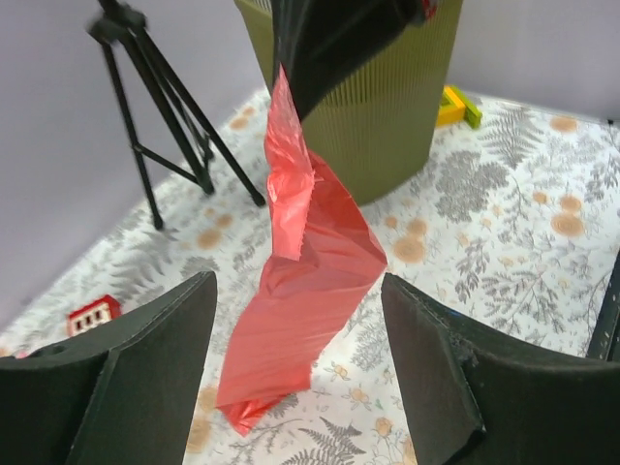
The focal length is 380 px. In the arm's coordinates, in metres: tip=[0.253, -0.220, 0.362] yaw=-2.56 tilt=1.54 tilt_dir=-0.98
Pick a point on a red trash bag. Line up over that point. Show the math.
Red trash bag: pixel (325, 261)
Going straight down, the gripper lands at: (351, 439)
Gap right in the picture ≈ 0.002 m
Gap up in the picture ≈ 0.069 m
Picture right, in the arm's axes = (cos(yaw), sin(yaw)) = (cos(-2.56), sin(-2.56)) = (-0.836, -0.549)
Picture up, in the arm's axes = (-sin(yaw), cos(yaw)) = (0.549, -0.836)
Move = gap right × picture right + gap up × picture up = 0.002 × (-0.836, -0.549) + 0.069 × (0.549, -0.836) = (0.036, -0.059) m
New position = tip + move = (0.253, -0.220) + (0.036, -0.059) = (0.289, -0.279) m
Distance to move = √(0.036² + (-0.059)²) = 0.069 m
Lined up already (within 0.02 m)? 0.069 ≥ 0.02, so no
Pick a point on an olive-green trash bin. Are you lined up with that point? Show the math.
Olive-green trash bin: pixel (371, 128)
Going straight down, the gripper lands at: (351, 439)
Gap right in the picture ≈ 0.058 m
Gap up in the picture ≈ 0.323 m
Picture right, in the arm's axes = (cos(yaw), sin(yaw)) = (cos(-2.56), sin(-2.56)) = (-0.836, -0.549)
Picture up, in the arm's axes = (-sin(yaw), cos(yaw)) = (0.549, -0.836)
Move = gap right × picture right + gap up × picture up = 0.058 × (-0.836, -0.549) + 0.323 × (0.549, -0.836) = (0.129, -0.302) m
New position = tip + move = (0.253, -0.220) + (0.129, -0.302) = (0.382, -0.522) m
Distance to move = √(0.129² + (-0.302)²) = 0.328 m
Lined up (within 0.02 m)? 0.328 ≥ 0.02, so no
